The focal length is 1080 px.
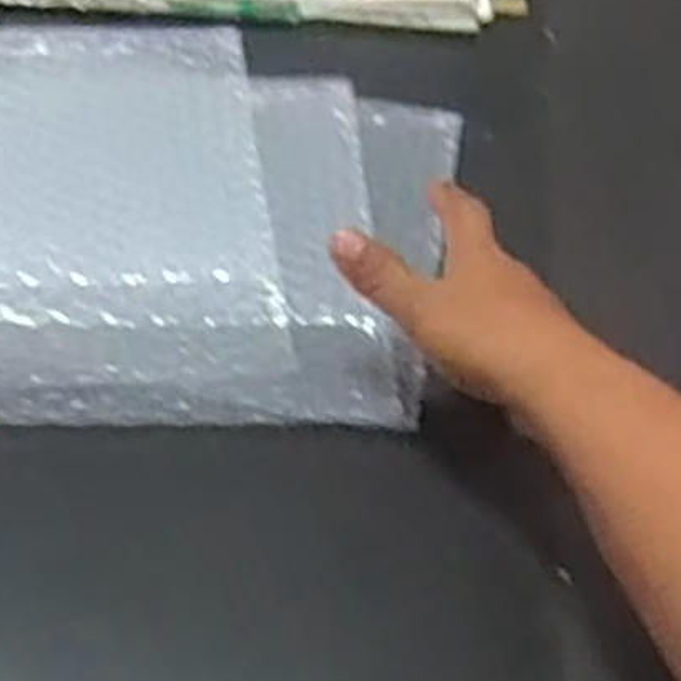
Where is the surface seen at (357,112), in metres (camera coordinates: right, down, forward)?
(0.008, -0.122, 0.611)

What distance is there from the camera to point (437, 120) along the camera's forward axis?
630 millimetres

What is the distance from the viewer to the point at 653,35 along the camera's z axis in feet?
3.123

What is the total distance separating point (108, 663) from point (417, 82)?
400 millimetres

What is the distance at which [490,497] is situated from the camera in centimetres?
46.1

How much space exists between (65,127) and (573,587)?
1.092ft

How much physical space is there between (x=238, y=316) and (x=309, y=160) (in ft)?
0.373

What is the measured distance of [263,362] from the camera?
1.588 feet

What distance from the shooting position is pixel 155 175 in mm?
549

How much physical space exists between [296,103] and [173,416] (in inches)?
8.33

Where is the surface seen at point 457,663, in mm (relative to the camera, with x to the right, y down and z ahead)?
(46, 126, 415)

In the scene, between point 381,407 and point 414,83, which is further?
point 414,83

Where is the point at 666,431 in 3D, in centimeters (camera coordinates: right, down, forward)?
(10.8, 3.1, 36.9)

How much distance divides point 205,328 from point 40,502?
0.111 m

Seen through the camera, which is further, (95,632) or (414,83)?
(414,83)

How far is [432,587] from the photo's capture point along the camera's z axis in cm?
43.4

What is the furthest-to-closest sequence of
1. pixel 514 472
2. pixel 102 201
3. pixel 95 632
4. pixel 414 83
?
pixel 414 83, pixel 102 201, pixel 514 472, pixel 95 632

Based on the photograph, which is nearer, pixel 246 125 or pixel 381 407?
pixel 381 407

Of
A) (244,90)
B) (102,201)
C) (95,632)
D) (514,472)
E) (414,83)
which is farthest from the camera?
(414,83)

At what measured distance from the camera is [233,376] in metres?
0.478

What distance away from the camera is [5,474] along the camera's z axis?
44.2 cm

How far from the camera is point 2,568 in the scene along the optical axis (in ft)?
1.369

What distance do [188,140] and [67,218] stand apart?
0.079 metres
